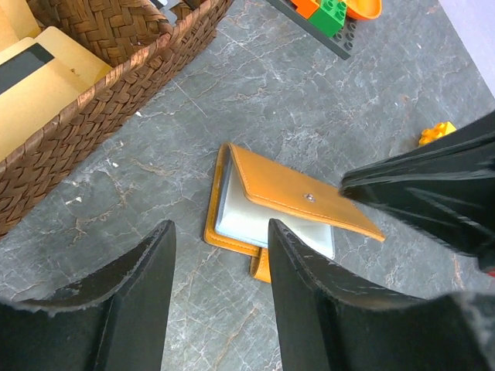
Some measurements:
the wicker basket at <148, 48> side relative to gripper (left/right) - Left.
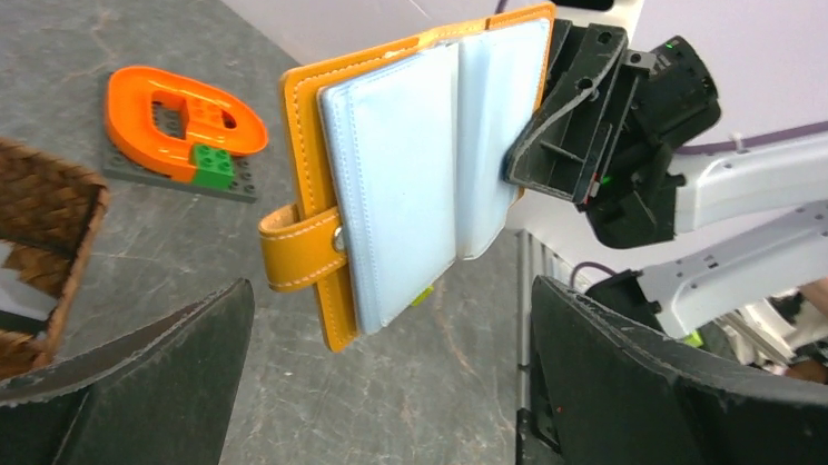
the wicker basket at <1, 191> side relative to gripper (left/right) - Left.
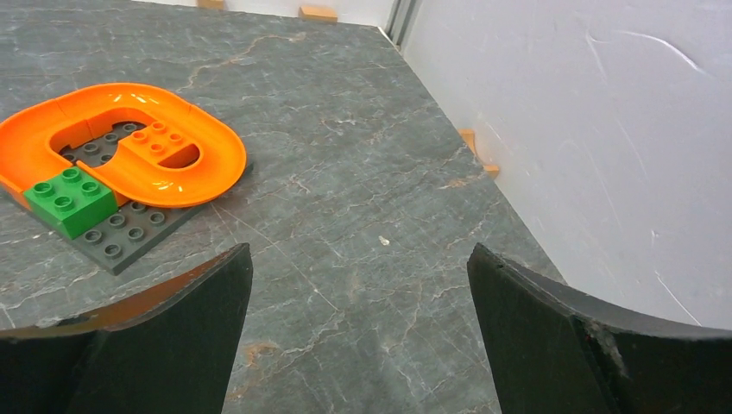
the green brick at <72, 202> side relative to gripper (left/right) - Left.
